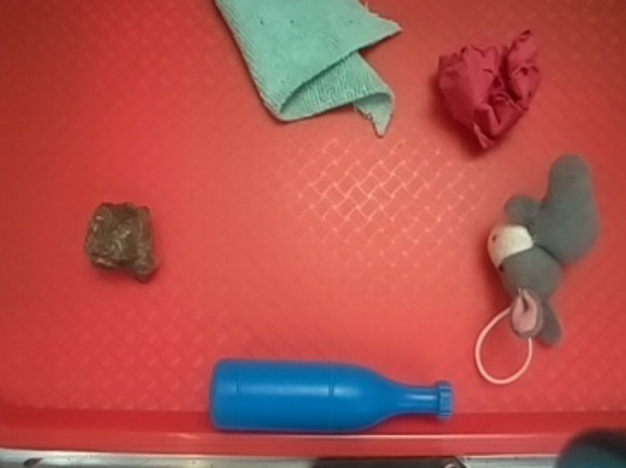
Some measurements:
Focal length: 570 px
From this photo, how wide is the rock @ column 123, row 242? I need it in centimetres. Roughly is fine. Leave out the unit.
3
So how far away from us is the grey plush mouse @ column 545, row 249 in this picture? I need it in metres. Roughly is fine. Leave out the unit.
0.26
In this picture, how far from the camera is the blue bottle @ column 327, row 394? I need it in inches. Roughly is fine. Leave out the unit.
10
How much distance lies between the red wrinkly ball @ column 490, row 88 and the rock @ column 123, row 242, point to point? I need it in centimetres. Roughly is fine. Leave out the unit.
19
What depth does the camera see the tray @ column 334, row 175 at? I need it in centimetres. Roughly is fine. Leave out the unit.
29
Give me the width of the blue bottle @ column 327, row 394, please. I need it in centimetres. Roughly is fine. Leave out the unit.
3
